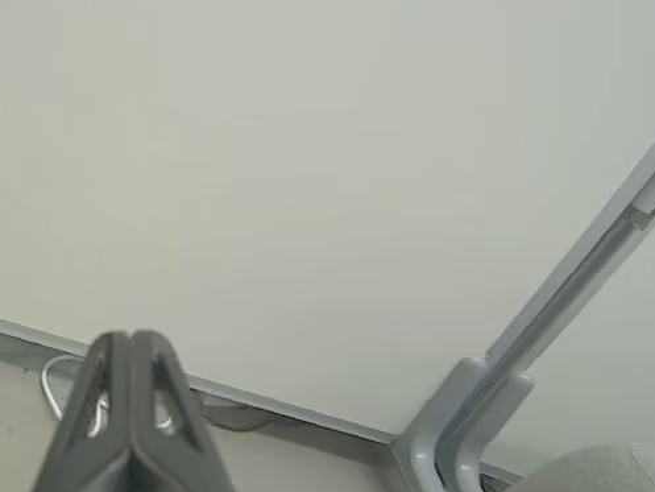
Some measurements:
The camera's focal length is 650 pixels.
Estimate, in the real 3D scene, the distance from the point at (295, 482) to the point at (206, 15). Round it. about 0.62 m
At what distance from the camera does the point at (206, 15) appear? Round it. about 0.65 m
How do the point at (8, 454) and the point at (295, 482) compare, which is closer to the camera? the point at (8, 454)
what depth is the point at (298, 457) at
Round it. about 0.96 m
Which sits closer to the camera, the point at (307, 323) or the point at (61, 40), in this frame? the point at (61, 40)
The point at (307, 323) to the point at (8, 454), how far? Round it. about 0.41 m
